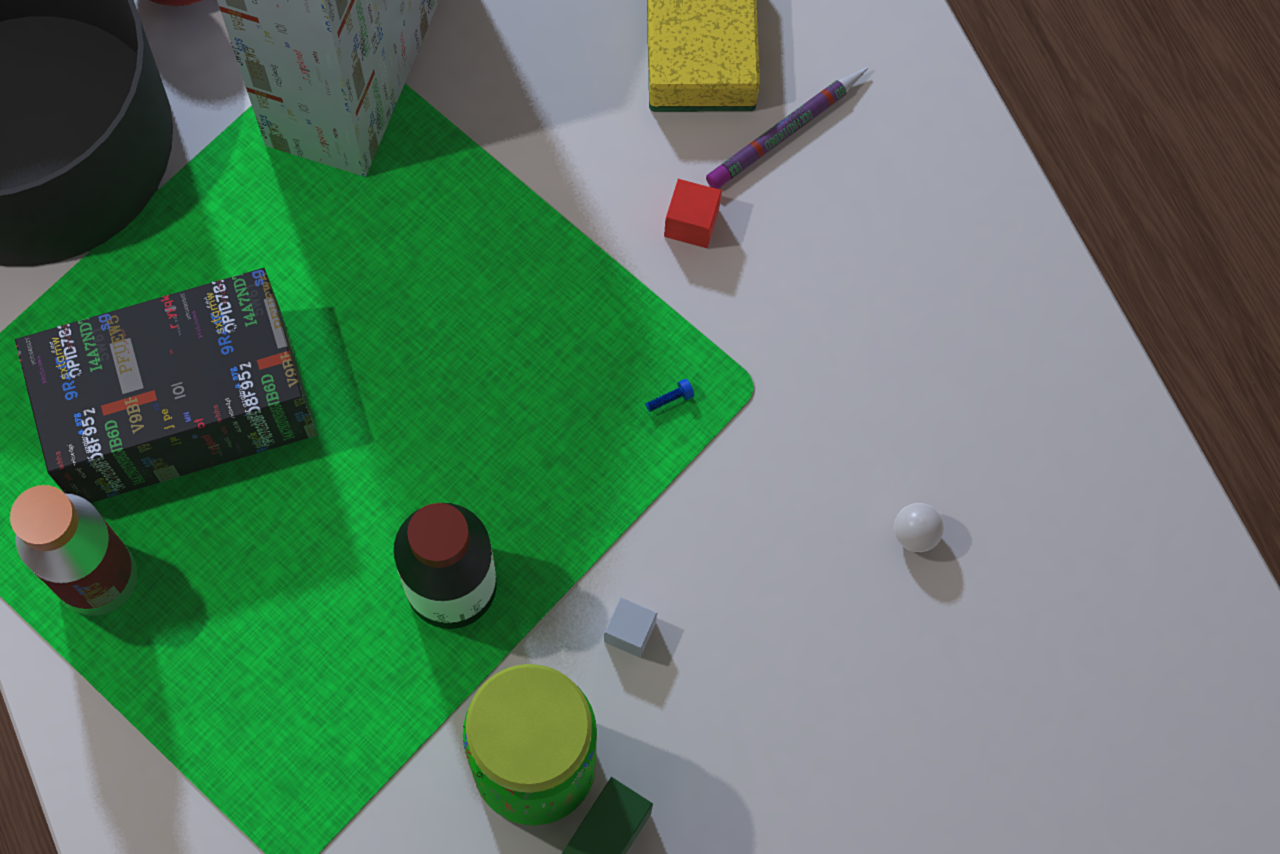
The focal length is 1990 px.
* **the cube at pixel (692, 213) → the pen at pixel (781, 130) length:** 8 cm
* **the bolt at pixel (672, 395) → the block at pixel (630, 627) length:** 14 cm
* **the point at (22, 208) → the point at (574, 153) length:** 31 cm
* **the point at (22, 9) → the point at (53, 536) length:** 38 cm
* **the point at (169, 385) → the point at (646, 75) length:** 35 cm
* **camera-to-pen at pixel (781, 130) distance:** 117 cm
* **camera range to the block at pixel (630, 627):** 106 cm
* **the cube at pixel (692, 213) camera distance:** 114 cm
